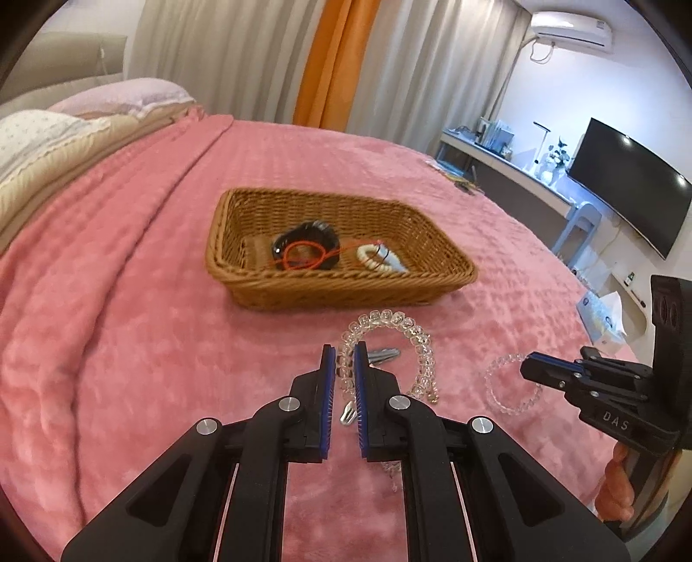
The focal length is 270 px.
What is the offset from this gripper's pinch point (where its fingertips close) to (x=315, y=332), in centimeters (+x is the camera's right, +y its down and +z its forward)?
(-2.7, 0.8, 11.2)

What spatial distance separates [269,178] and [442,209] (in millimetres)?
418

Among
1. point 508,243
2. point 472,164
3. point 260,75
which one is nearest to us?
point 508,243

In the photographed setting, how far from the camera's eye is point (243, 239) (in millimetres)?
316

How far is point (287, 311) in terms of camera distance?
25.2 cm

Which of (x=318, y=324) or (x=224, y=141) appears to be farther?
(x=224, y=141)

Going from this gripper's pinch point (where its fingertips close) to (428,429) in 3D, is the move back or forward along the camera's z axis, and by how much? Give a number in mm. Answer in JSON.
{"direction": "back", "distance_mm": 64}

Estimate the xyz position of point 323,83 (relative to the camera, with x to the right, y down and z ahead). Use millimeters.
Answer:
(-159, -1448, 1493)

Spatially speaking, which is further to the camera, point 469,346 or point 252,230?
point 252,230

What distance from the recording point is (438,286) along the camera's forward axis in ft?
0.845

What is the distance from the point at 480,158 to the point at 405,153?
830 mm

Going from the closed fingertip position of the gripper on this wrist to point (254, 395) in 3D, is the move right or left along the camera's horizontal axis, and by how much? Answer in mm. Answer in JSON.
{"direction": "left", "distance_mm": 68}

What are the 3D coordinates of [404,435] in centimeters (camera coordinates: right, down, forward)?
(1.8, 4.5, 7.0)

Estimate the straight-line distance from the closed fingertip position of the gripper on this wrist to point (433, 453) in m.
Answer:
0.078

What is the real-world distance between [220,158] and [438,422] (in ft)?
2.308

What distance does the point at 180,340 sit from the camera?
0.193 meters

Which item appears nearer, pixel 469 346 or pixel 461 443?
pixel 461 443

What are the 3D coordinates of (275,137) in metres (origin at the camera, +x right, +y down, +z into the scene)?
(-0.263, -0.559, 0.861)

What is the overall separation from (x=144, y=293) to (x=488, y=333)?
0.396 meters

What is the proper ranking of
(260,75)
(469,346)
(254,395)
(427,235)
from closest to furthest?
1. (254,395)
2. (469,346)
3. (427,235)
4. (260,75)

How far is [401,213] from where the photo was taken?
39.8 centimetres

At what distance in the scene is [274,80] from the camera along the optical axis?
1.388m

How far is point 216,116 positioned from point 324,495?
1349 millimetres

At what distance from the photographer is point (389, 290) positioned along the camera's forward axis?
0.839ft

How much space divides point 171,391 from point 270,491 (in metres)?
0.163

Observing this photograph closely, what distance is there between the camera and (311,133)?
3.485 ft

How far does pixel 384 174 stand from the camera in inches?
28.66
